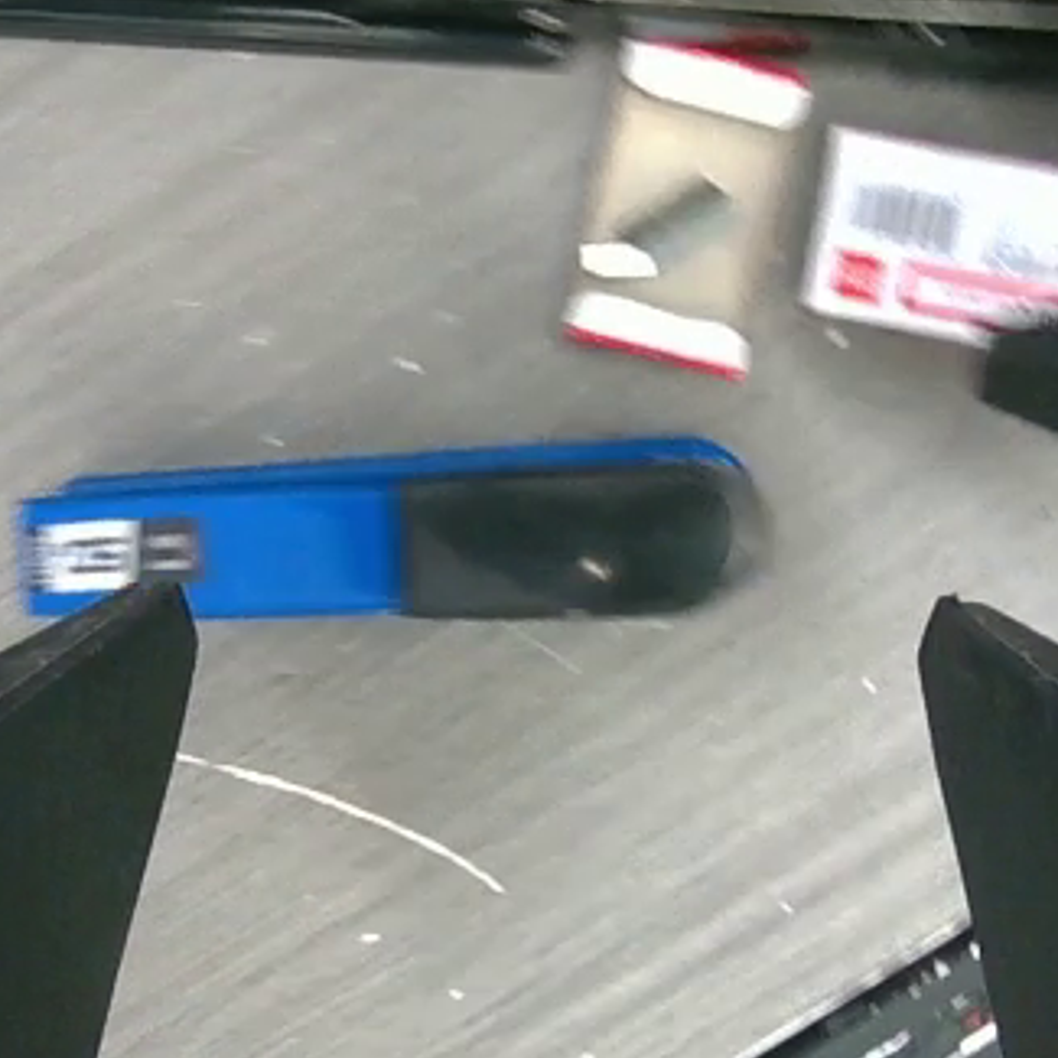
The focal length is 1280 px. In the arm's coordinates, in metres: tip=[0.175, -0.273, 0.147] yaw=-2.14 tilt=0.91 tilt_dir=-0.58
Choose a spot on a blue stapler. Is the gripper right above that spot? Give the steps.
Blue stapler: pixel (610, 529)
Going straight down, the gripper lands at: (547, 578)
Offset right in the image ≈ 0.010 m
Offset up in the image ≈ 0.008 m
Image right, in the arm's axes = (cos(yaw), sin(yaw)) = (cos(-2.14), sin(-2.14)) = (-0.539, -0.842)
Image up, in the arm's axes = (-sin(yaw), cos(yaw)) = (0.842, -0.539)
Move = offset right · image right + offset up · image up = 0.010 · (-0.539, -0.842) + 0.008 · (0.842, -0.539) = (0.001, -0.013) m
Target = tip + move = (0.175, -0.273) + (0.001, -0.013) = (0.176, -0.286) m
Length of the move = √(0.001² + (-0.013)²) = 0.013 m
Lined up (within 0.02 m)? 0.013 < 0.02, so yes
